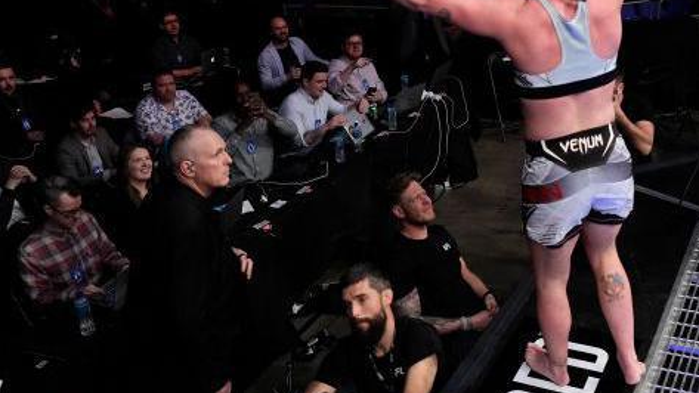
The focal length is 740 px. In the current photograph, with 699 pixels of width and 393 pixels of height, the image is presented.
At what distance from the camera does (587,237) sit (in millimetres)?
3104

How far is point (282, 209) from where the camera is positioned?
5.76 m

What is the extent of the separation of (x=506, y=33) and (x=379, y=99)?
533 centimetres

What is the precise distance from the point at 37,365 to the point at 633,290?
326 centimetres

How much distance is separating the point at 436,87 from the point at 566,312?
521 cm

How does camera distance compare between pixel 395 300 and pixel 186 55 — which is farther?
pixel 186 55

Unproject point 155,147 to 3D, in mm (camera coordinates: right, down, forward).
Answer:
(-1681, -466, 6933)

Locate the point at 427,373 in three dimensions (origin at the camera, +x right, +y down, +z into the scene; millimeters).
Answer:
(425, 914, 3992)

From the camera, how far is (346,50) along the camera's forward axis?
811cm

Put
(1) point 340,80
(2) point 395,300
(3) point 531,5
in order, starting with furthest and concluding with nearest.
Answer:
(1) point 340,80
(2) point 395,300
(3) point 531,5

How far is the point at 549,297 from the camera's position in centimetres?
309

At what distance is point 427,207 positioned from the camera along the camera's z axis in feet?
15.9

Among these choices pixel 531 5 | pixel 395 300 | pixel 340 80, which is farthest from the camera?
pixel 340 80

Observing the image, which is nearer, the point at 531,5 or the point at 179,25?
the point at 531,5

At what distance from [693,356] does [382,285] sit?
164 cm

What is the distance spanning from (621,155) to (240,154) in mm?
4572

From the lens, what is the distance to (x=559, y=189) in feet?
9.40

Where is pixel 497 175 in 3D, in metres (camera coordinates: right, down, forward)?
(1.68, -0.24, 8.28)

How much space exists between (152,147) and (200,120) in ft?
1.94

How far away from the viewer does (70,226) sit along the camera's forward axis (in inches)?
210

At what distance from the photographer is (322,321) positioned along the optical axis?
6.24 metres

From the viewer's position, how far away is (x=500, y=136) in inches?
366
